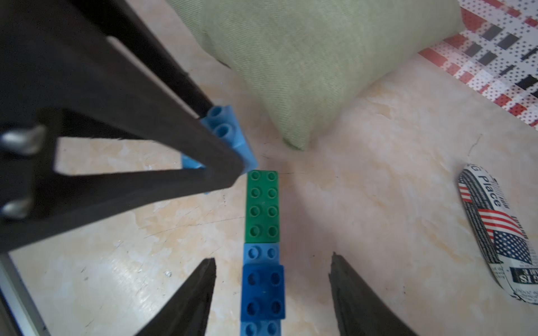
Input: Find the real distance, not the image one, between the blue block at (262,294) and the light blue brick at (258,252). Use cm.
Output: approx. 3 centimeters
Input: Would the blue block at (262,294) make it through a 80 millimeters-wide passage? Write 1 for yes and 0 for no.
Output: 1
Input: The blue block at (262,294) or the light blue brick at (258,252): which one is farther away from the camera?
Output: the light blue brick
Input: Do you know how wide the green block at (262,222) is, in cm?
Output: approx. 3 centimeters
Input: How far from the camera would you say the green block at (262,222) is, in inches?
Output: approx. 7 inches
